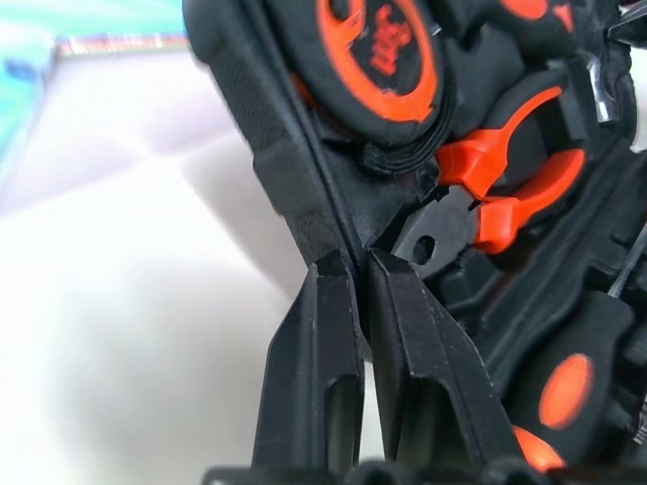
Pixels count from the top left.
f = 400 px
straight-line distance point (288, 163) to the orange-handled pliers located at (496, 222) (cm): 7.9
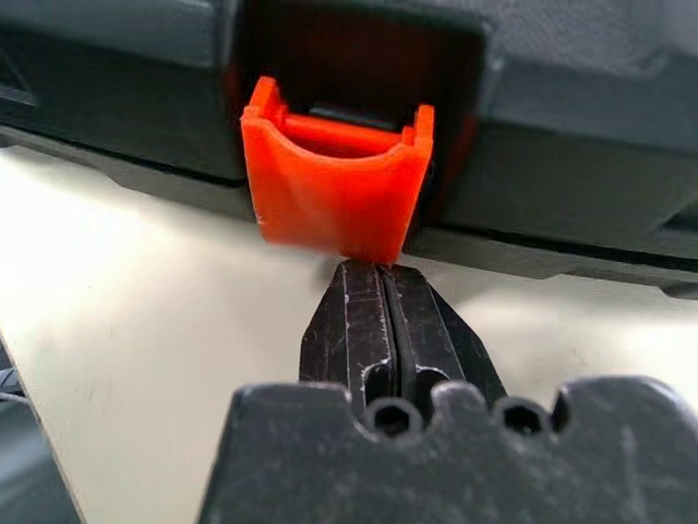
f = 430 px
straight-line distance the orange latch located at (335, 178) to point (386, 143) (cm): 1.0
